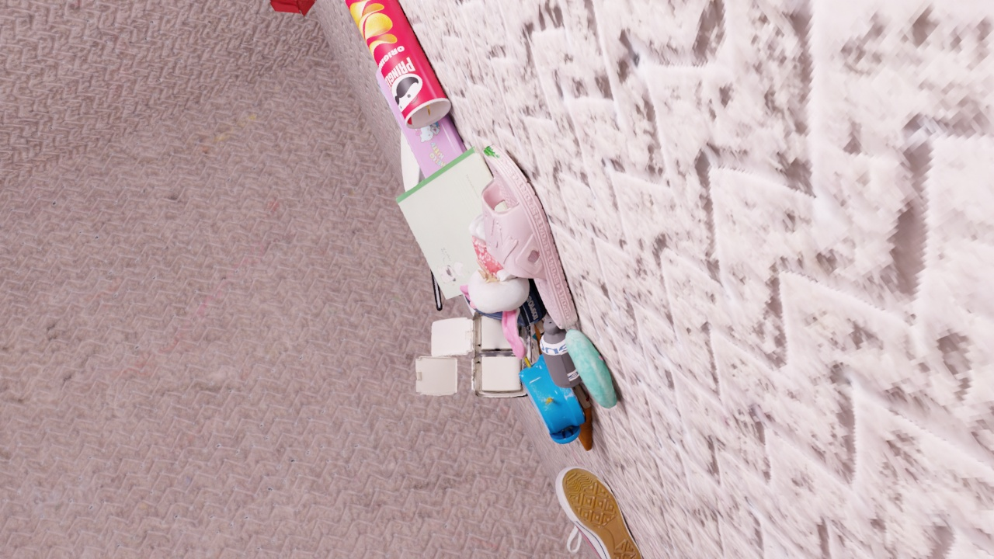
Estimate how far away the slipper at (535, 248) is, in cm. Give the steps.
Edge pixels: (500, 149), (560, 327)
Physical span across the view ≈ 21.4 cm
Span in pixels = √((560 - 500)² + (327 - 149)²) = 188 px
Focal length ≈ 710 px
Depth = focal length × physical span / span in pixels = 710 × 21.4 / 188 = 80.8 cm
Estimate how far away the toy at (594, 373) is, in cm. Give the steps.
Edge pixels: (571, 328), (612, 407)
Physical span across the view ≈ 10.3 cm
Span in pixels = √((612 - 571)² + (407 - 328)²) = 89 px
Depth = focal length × physical span / span in pixels = 710 × 10.3 / 89 = 82.2 cm
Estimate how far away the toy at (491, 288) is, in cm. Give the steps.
Edge pixels: (479, 215), (522, 359)
Physical span across the view ≈ 19.6 cm
Span in pixels = √((522 - 479)² + (359 - 215)²) = 150 px
Depth = focal length × physical span / span in pixels = 710 × 19.6 / 150 = 92.8 cm
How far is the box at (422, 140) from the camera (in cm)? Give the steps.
Edge pixels: (378, 70), (430, 175)
Physical span across the view ≈ 17.7 cm
Span in pixels = √((430 - 378)² + (175 - 70)²) = 117 px
Depth = focal length × physical span / span in pixels = 710 × 17.7 / 117 = 107.4 cm
